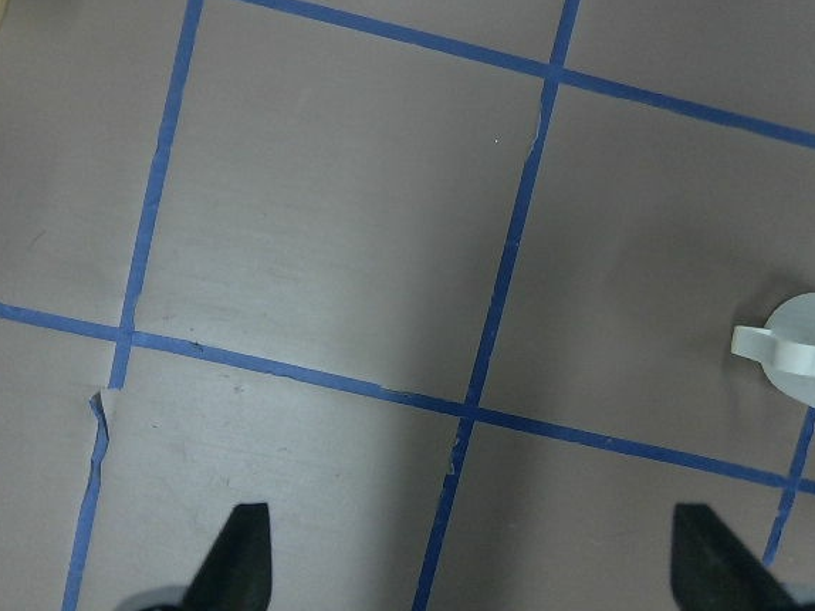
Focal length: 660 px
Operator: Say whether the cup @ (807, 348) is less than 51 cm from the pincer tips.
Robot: yes
